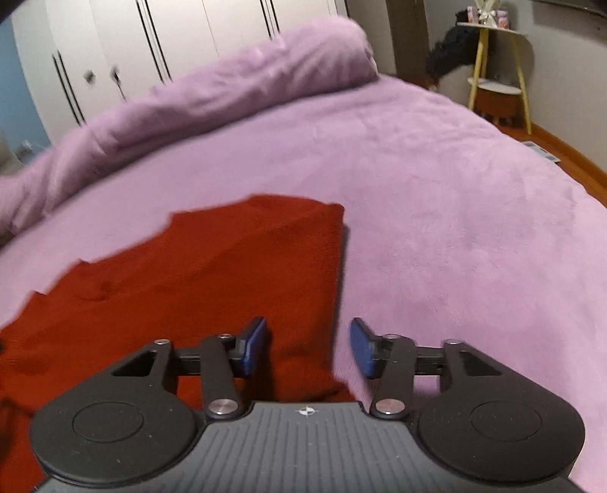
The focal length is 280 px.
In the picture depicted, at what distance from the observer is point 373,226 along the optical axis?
9.18 inches

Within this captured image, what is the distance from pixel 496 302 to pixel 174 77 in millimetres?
2121

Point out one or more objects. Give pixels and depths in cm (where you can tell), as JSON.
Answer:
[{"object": "sweater", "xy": [189, 287], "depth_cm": 21.1}, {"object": "small yellow-legged side table", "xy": [498, 63], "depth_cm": 123.2}, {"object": "wooden floor", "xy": [561, 156]}]

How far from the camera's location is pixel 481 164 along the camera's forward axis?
0.862 feet

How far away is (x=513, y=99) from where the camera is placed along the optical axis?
4.006ft

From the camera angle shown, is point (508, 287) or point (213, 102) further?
point (213, 102)

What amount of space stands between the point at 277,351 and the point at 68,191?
856mm

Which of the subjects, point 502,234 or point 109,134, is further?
point 109,134

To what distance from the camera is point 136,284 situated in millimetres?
243

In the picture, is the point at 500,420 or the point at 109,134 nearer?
the point at 500,420

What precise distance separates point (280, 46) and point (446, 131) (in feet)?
1.736

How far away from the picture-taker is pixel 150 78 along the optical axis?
4.774 ft

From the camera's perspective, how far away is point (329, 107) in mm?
499

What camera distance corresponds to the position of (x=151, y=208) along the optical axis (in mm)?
375

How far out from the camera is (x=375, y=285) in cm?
19.2

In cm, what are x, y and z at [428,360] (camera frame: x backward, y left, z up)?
(-8.3, -4.0, -3.4)

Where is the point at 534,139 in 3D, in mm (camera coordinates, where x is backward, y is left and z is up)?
(-1265, -1474, 760)

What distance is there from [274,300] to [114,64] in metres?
2.221
